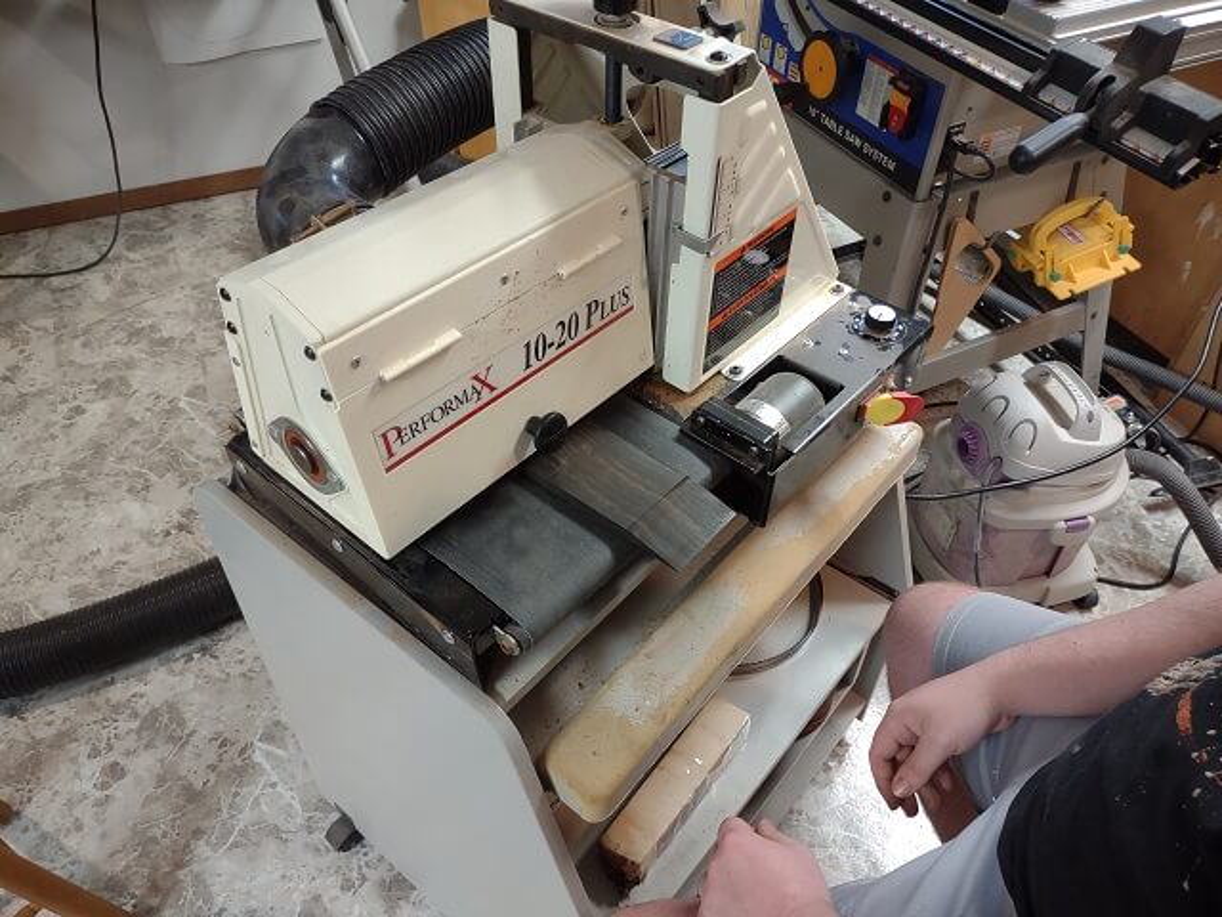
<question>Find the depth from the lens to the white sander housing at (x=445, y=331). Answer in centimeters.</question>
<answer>76 cm, roughly.</answer>
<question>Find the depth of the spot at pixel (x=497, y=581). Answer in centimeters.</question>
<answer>79 cm, roughly.</answer>
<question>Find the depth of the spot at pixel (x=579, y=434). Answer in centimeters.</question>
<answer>89 cm, roughly.</answer>
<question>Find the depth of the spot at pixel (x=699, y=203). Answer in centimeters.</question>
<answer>82 cm, roughly.</answer>
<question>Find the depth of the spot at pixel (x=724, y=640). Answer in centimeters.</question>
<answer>86 cm, roughly.</answer>
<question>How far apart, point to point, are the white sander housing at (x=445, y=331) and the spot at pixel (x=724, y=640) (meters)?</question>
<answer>I'd say 0.30 m.</answer>
